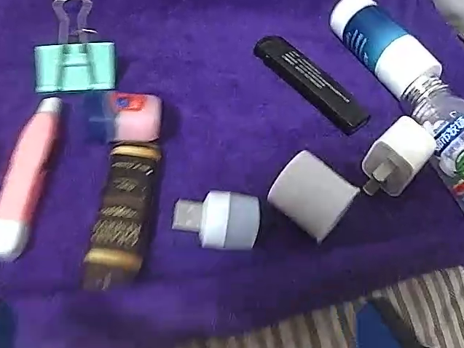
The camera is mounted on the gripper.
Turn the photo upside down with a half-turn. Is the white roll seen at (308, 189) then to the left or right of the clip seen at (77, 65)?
left
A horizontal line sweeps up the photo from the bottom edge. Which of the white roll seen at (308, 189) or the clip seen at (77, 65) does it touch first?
the white roll
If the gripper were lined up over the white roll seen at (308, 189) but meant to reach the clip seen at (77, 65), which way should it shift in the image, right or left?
left
